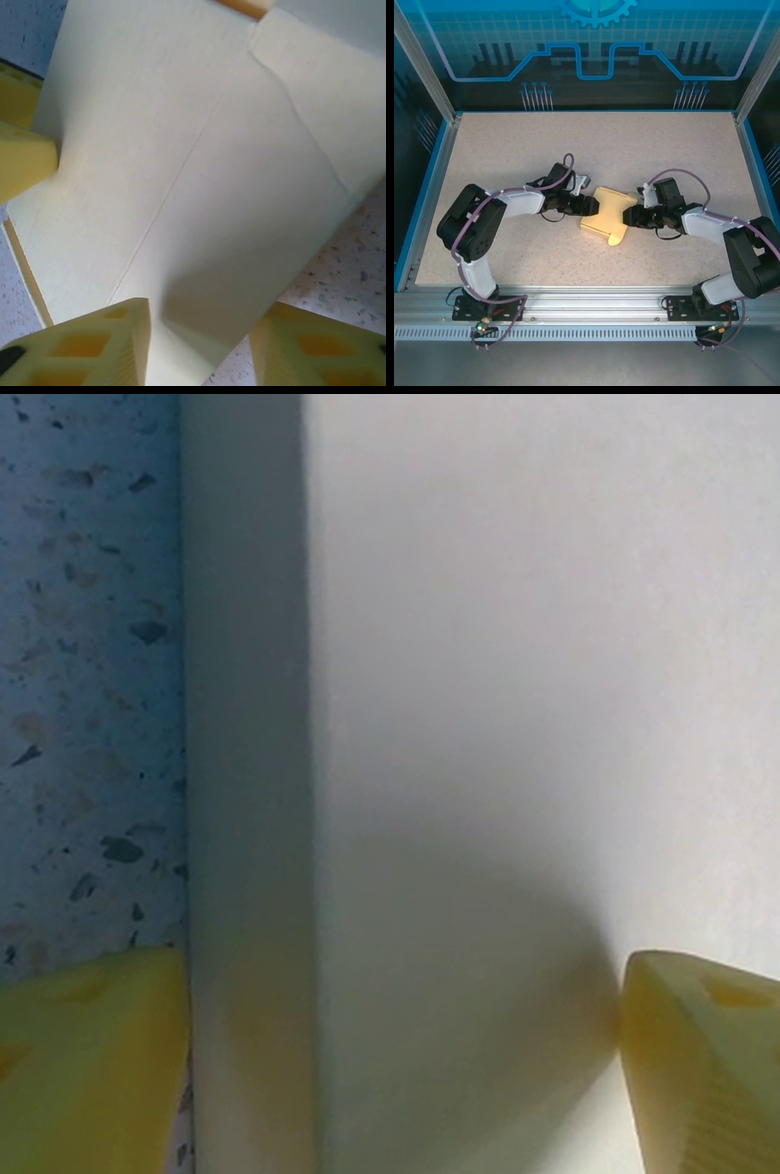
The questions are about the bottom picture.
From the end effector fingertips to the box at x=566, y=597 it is 5 cm.
